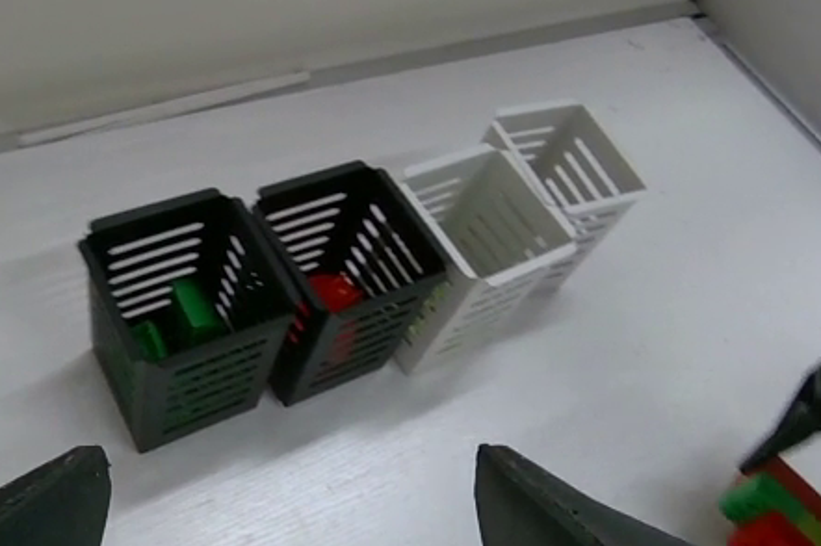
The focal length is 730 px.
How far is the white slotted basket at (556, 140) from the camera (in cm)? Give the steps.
Actual size ≈ 9.8 cm
Edges: (544, 104), (594, 246)
Size in pixels = sqrt((594 - 544)^2 + (246 - 104)^2) = 151 px
Depth = focal length * actual size / size in pixels = 730 * 9.8 / 151 = 47.4 cm
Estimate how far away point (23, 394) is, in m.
0.404
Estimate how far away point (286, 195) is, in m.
0.381
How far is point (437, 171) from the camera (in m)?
0.415
